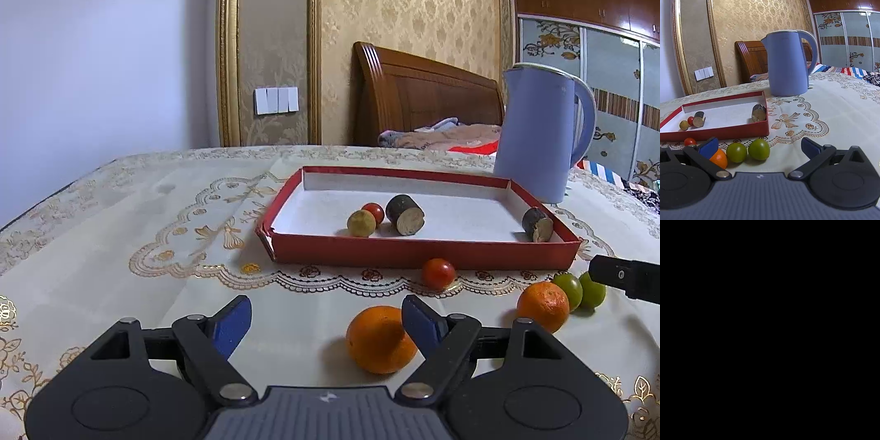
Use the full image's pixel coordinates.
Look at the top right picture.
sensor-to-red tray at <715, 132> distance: 235 millimetres
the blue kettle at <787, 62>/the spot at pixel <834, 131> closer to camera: the spot at pixel <834, 131>
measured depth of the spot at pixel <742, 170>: 174 millimetres
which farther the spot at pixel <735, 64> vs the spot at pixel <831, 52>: the spot at pixel <831, 52>
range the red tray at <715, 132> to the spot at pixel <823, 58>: 3833 millimetres
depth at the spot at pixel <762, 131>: 244 millimetres
